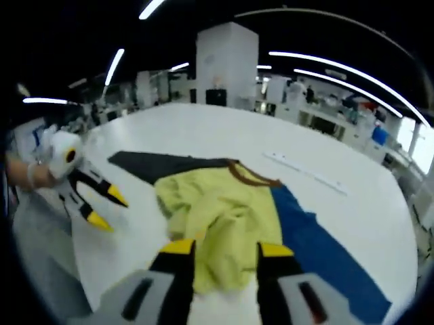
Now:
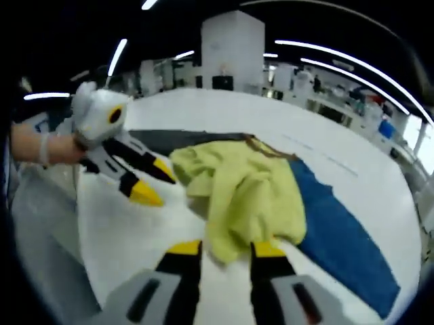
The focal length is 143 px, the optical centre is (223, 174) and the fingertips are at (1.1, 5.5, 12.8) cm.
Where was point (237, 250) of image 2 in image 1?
[212, 282]
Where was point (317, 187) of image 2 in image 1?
[299, 215]
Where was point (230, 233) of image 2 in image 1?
[205, 267]
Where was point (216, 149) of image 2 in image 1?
[197, 179]
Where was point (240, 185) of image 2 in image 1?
[212, 224]
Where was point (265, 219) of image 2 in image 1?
[235, 259]
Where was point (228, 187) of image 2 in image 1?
[203, 224]
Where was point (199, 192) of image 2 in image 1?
[178, 227]
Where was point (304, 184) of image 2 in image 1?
[285, 213]
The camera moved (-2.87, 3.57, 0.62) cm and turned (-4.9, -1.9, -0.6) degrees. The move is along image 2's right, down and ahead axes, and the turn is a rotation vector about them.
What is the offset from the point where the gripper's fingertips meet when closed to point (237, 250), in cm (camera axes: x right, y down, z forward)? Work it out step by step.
Match in image 1: (212, 282)
Lens distortion: too large to triangulate
Depth ~ 15.0 cm
Right of the camera ~ 1.6 cm
Down from the camera ~ 8.9 cm
Offset = (right, down, depth) - fingertips = (1.6, 8.9, 15.0) - (1.1, 5.5, 12.8) = (0.5, 3.4, 2.2) cm
Between the fingers? no
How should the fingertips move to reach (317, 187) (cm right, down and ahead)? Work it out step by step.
Match in image 1: (299, 215)
Lens distortion: too large to triangulate
Depth ~ 22.5 cm
Right of the camera ~ 17.6 cm
Down from the camera ~ 2.4 cm
Offset = (right, down, depth) - fingertips = (17.6, 2.4, 22.5) - (1.1, 5.5, 12.8) = (16.5, -3.1, 9.7) cm
Between the fingers? no
